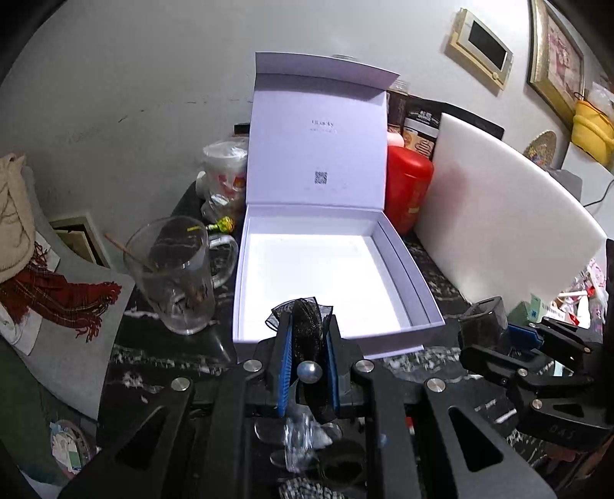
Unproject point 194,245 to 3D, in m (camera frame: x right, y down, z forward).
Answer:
(-0.113, -0.014, 0.220)

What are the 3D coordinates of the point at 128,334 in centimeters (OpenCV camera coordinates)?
(-22.1, 9.3, 22.1)

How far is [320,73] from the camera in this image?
0.962 ft

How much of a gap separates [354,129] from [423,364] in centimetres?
35.8

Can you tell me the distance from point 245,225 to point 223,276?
0.078m

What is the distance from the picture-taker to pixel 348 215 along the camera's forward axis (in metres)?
0.378

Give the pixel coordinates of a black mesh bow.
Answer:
[305,323]

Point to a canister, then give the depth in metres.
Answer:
[407,188], 0.358 metres

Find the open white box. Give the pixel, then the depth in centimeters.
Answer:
(418,280), 27.9 centimeters

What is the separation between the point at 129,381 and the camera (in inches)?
7.09

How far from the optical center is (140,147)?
446mm

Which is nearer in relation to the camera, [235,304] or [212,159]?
[235,304]

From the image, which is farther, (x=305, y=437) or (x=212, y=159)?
(x=212, y=159)

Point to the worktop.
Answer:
(161, 369)

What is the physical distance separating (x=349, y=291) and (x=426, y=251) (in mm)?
201

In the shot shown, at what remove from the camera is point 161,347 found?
0.729 ft

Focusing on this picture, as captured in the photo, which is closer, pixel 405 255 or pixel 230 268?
pixel 230 268

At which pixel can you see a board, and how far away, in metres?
(499,215), 0.250 metres

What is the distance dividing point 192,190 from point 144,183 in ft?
0.646

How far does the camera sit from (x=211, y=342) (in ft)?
0.788

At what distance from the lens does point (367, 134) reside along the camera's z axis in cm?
34.0

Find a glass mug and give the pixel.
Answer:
[173, 276]

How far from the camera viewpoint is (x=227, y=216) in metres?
0.375
